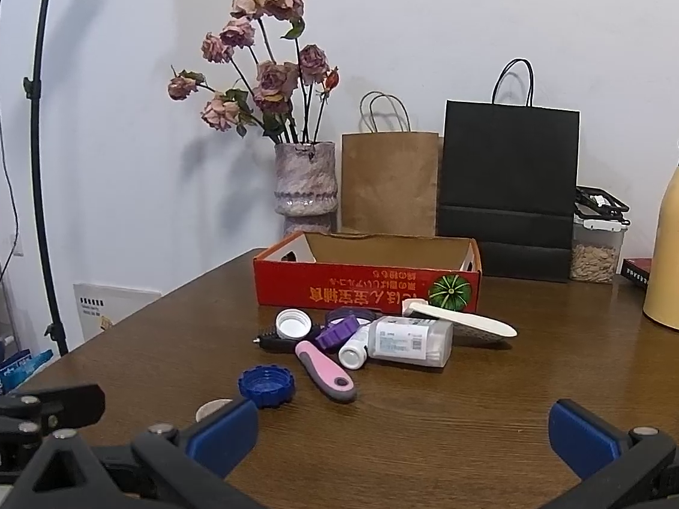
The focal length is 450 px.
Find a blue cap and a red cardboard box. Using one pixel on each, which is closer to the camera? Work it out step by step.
Blue cap: at (265, 384), depth ~ 40.9 cm
Red cardboard box: at (308, 271), depth ~ 61.6 cm
Compare the depths: 40.9 < 61.6
Answer: blue cap
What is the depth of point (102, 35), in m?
0.904
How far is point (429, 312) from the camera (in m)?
0.502
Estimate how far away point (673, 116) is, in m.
0.772
